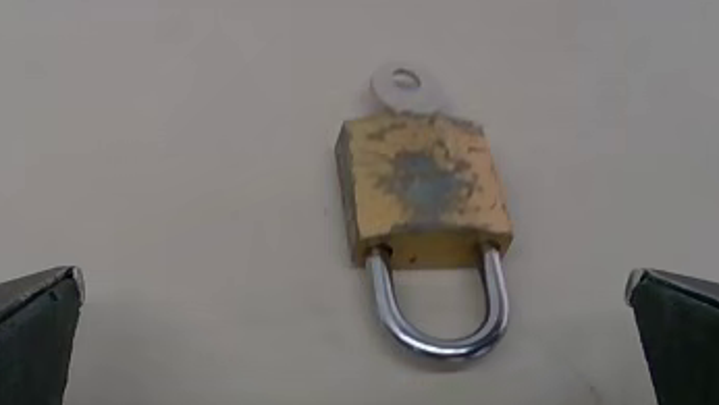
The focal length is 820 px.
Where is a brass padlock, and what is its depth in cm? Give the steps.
Location: (422, 190)
Endpoints: (348, 236), (506, 211)
Size in the image = √((506 − 348)² + (236 − 211)²) = 160 px
Physical size ≈ 2.4 cm
Depth = focal length × physical size ÷ size in the image = 820 × 2.4 ÷ 160 = 12.3 cm
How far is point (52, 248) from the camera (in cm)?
12.2
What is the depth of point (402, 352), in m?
0.117
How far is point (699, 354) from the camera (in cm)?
8.6
